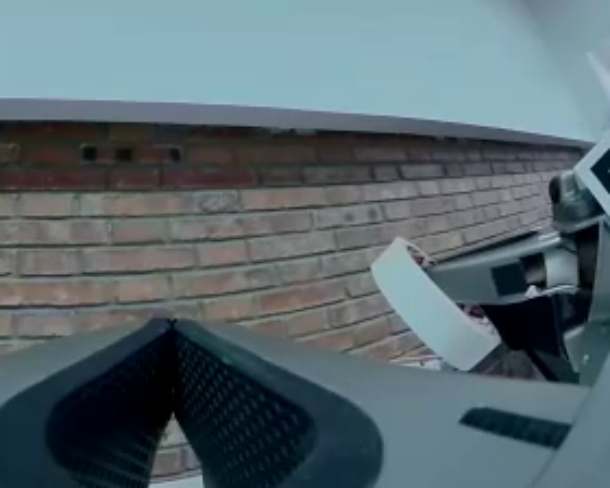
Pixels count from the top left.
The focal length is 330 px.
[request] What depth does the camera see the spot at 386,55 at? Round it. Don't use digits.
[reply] One hundred centimetres.
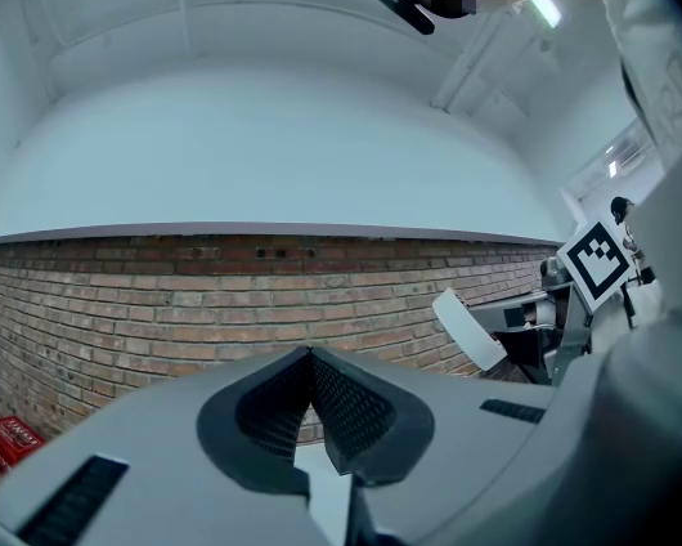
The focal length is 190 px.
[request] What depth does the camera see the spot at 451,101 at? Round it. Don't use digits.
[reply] One hundred forty-four centimetres.
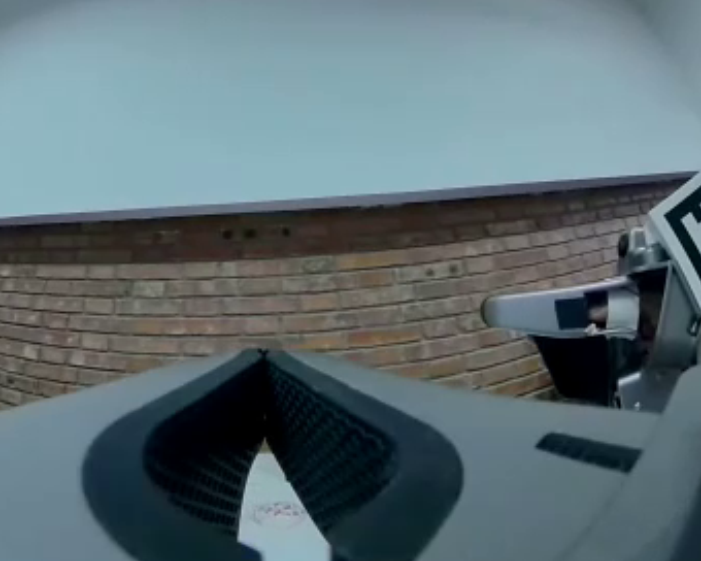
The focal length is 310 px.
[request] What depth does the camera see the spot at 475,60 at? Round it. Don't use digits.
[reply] One hundred sixteen centimetres.
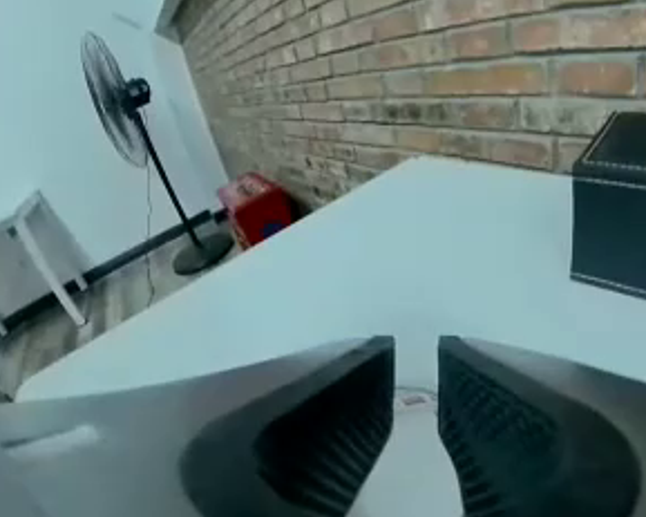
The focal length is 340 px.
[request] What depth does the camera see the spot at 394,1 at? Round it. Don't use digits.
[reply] Forty-nine centimetres.
